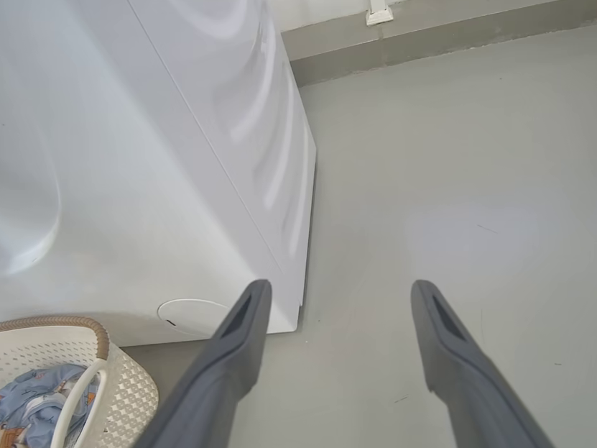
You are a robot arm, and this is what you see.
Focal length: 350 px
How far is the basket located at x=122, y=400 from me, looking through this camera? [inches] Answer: roughly 15.6 in
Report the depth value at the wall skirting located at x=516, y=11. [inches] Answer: roughly 29.5 in
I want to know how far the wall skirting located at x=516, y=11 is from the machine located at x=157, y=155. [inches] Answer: roughly 34.6 in
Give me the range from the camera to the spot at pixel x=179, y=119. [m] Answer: roughly 0.266 m
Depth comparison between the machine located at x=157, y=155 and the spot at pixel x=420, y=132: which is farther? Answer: the spot at pixel x=420, y=132
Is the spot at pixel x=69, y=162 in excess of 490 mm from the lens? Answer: no
